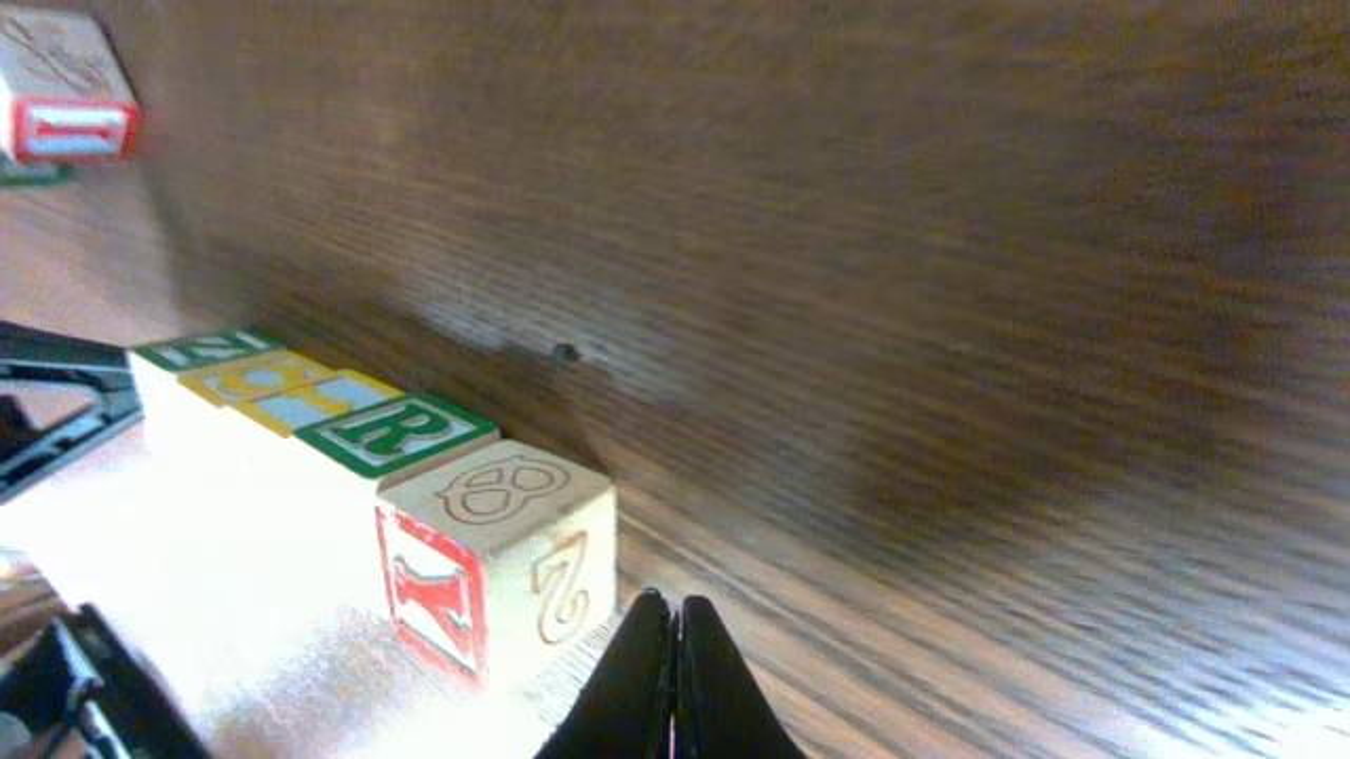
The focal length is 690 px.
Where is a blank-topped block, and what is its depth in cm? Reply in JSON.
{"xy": [498, 526], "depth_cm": 11.0}
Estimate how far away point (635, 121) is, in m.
0.100
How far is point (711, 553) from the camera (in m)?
0.114
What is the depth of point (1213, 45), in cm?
6.1
